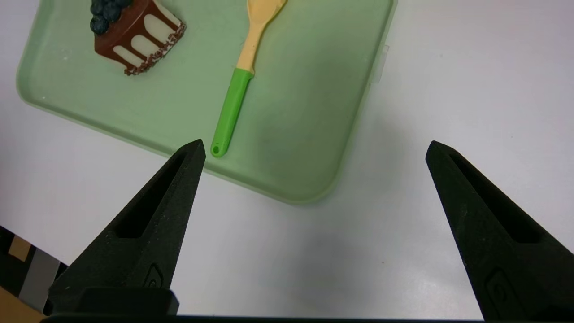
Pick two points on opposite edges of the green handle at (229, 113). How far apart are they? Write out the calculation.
Actual span ≈ 7.7 cm
Edge pixels: (214, 156), (245, 70)
Apparent span = √((245 − 214)² + (156 − 70)²) = 91 px
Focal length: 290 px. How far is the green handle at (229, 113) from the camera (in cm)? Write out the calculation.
Distance = focal length × actual span ÷ apparent span = 290 × 7.7 ÷ 91 = 24.5 cm
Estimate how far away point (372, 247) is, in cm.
21.5
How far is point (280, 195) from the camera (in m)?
0.24
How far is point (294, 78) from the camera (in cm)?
24.4
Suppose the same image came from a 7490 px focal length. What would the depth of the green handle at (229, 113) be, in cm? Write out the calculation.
Distance = focal length × actual span ÷ apparent span = 7490 × 7.7 ÷ 91 = 633.8 cm
